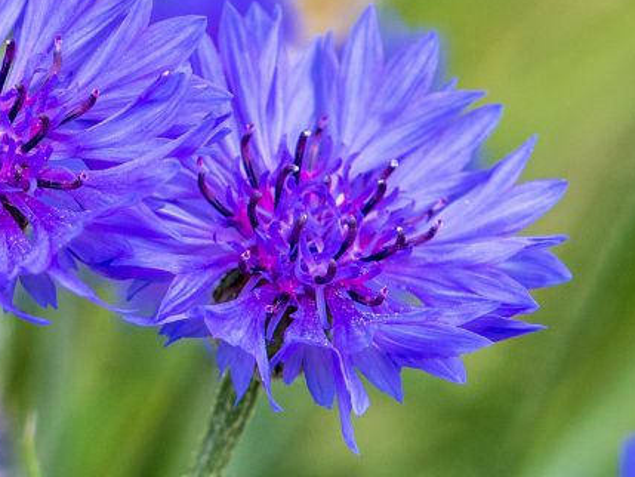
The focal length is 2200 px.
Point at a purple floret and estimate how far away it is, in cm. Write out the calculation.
Location: (339, 221)
Endpoints: (77, 243), (561, 239)
Size in the image = √((561 - 77)² + (243 - 239)²) = 484 px
Physical size ≈ 4.0 cm
Depth = focal length · physical size / size in the image = 2200 · 4.0 / 484 = 18.2 cm
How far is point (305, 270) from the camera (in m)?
0.179
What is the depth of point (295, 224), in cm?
18.2
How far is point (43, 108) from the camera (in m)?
0.179
